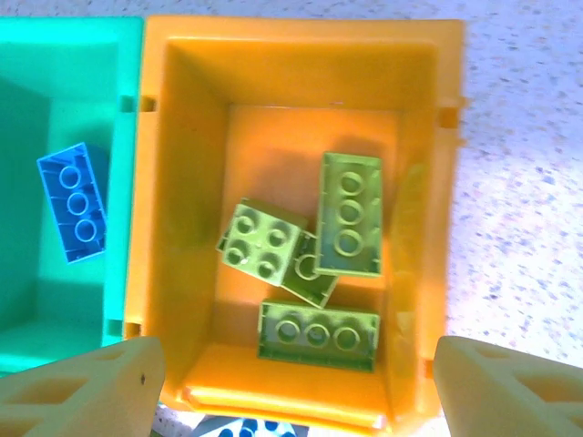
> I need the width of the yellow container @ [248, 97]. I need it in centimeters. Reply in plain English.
The true width of the yellow container @ [248, 97] is 12 cm.
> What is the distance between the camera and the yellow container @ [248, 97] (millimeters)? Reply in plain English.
Measured from the camera, the yellow container @ [248, 97] is 197 mm away.
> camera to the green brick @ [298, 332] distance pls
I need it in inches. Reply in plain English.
Seen from the camera, the green brick @ [298, 332] lies at a depth of 8 in.
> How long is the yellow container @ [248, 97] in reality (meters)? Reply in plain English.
The physical length of the yellow container @ [248, 97] comes to roughly 0.17 m.
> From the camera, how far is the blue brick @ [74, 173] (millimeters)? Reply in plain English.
The depth of the blue brick @ [74, 173] is 209 mm.
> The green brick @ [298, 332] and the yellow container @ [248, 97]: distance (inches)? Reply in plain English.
Taking depth into account, the green brick @ [298, 332] and the yellow container @ [248, 97] are 5 in apart.
